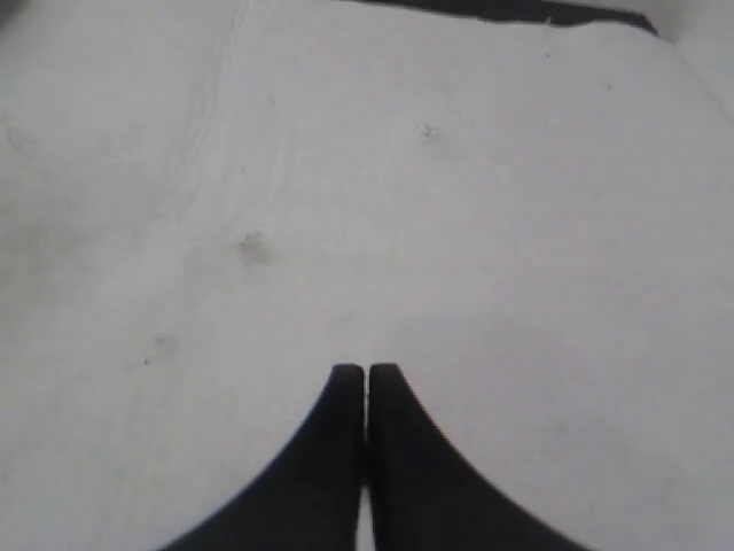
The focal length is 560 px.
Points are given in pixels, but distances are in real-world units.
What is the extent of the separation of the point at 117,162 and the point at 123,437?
16.3 cm

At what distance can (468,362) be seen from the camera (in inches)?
10.15

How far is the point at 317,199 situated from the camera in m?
0.32

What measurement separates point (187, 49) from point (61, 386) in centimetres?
26.4

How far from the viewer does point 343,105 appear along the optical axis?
1.256 feet

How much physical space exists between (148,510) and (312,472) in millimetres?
153

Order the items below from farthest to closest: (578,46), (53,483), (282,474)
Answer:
(578,46) → (53,483) → (282,474)

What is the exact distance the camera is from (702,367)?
0.28 metres

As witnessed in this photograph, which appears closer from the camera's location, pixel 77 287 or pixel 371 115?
pixel 77 287

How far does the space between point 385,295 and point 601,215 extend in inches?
6.11

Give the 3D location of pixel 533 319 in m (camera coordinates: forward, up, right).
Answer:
(0.280, -0.035, 0.083)

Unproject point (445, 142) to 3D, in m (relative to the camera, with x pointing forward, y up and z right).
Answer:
(0.370, 0.071, 0.052)

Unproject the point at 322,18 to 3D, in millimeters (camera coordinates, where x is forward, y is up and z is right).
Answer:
(460, 188, -36)

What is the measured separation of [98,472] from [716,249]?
34.1 centimetres

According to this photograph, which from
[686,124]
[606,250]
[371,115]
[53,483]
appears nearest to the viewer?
[53,483]

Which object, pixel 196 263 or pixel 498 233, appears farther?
pixel 498 233

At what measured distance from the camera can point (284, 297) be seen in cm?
26.8

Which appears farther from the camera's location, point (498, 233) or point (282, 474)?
point (498, 233)

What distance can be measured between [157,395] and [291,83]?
0.24m

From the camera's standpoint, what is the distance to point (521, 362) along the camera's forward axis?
262 mm

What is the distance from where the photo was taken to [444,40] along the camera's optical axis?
46.6 centimetres

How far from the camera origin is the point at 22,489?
197 mm

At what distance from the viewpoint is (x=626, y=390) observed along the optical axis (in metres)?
0.26
